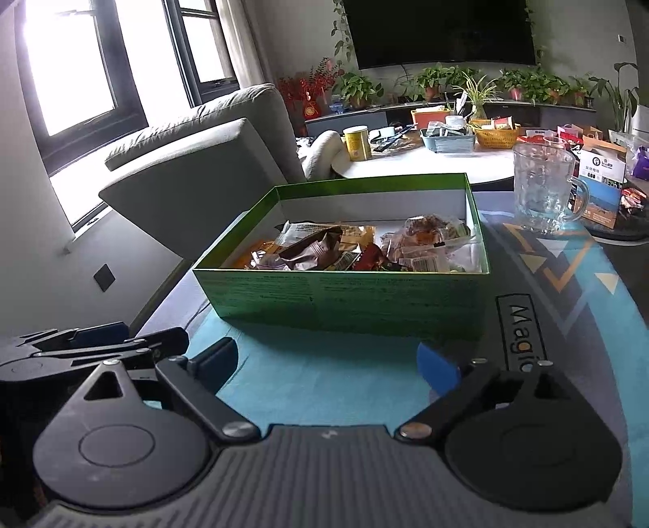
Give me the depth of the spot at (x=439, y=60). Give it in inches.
Around 74.6 inches.
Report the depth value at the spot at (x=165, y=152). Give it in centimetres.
Around 61.2 centimetres.
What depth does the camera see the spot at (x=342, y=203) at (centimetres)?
Around 41.5 centimetres.
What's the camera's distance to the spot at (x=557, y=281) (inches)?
Around 9.6 inches.
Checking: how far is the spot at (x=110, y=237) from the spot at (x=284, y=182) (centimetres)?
Around 83.1 centimetres.
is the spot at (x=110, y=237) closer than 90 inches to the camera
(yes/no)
Yes.
